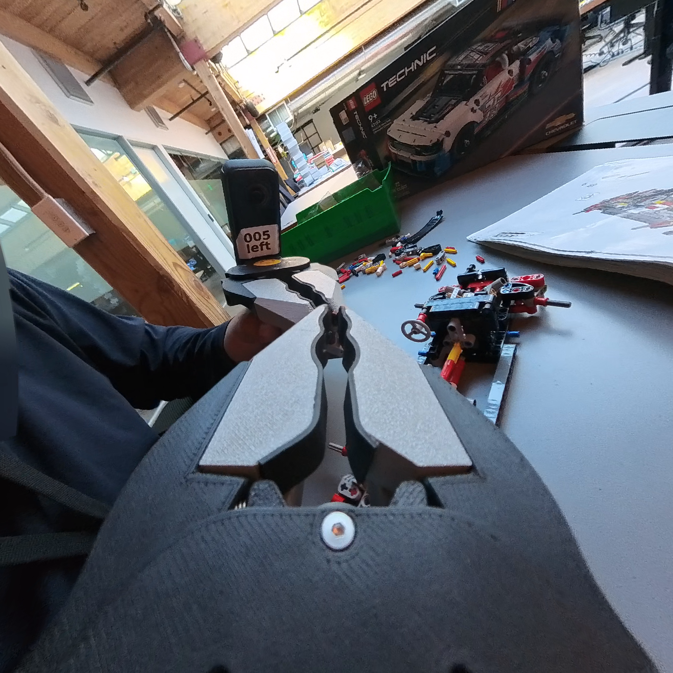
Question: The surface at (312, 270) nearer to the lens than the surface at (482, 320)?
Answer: no

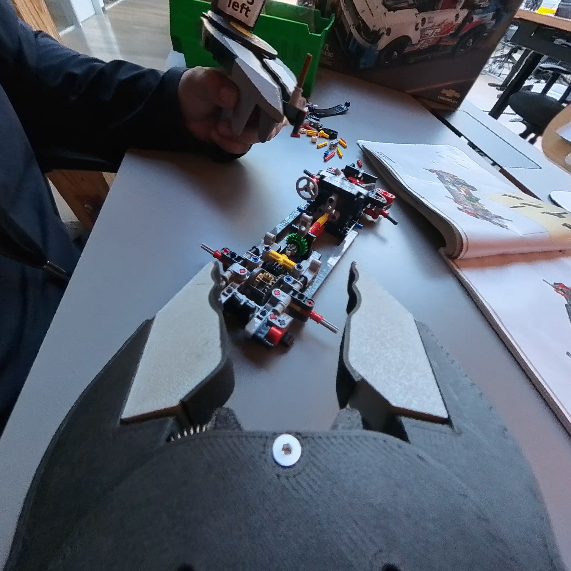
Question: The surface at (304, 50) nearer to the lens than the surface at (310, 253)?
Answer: no

